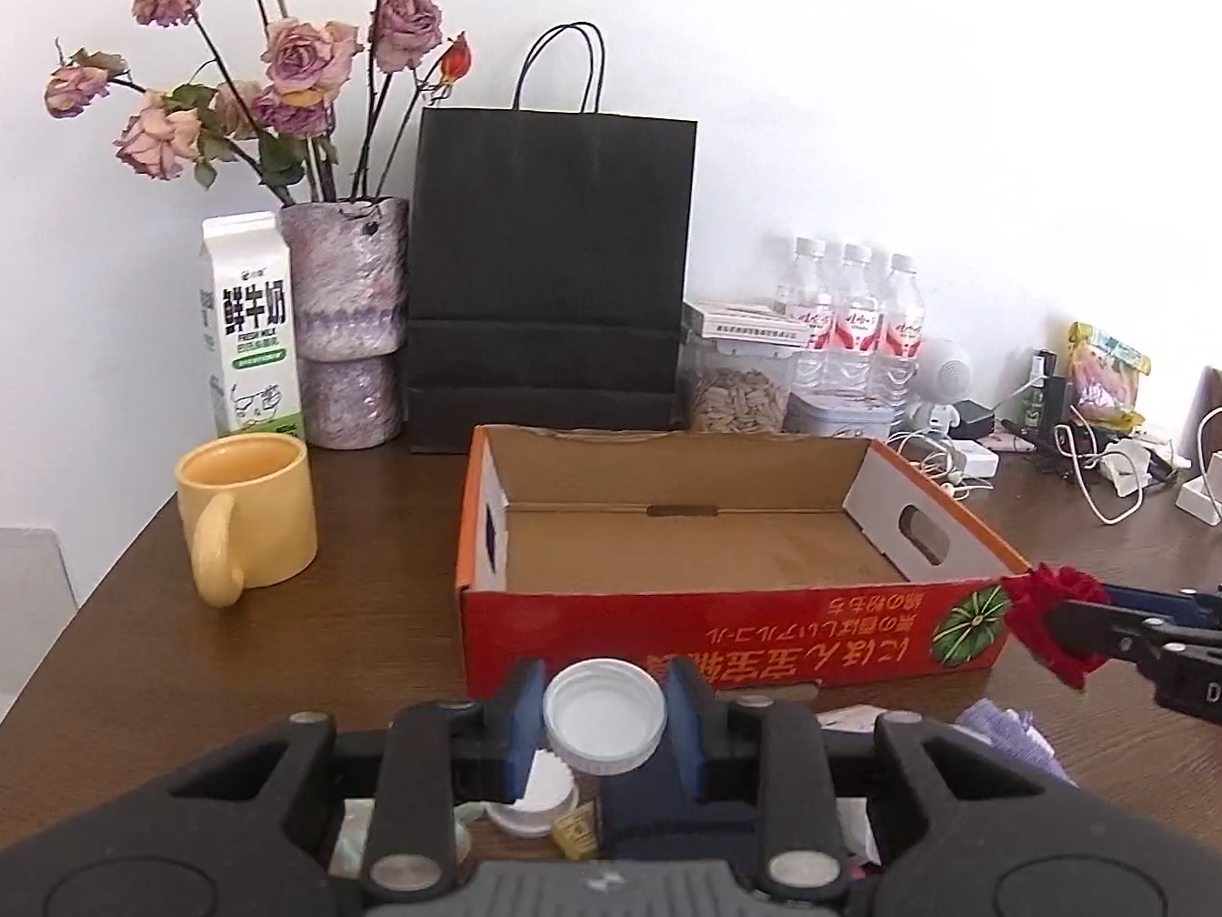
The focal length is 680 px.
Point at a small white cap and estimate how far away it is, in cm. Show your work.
Location: (603, 705)
Opposite edges: (544, 717), (665, 717)
Apparent size = 665 − 544 = 121 px
Physical size ≈ 2.2 cm
Distance from the camera = focal length × physical size / apparent size = 680 × 2.2 / 121 = 12.4 cm
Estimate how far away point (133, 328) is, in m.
0.636
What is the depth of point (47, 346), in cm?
61.8
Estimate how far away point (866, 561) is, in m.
0.494
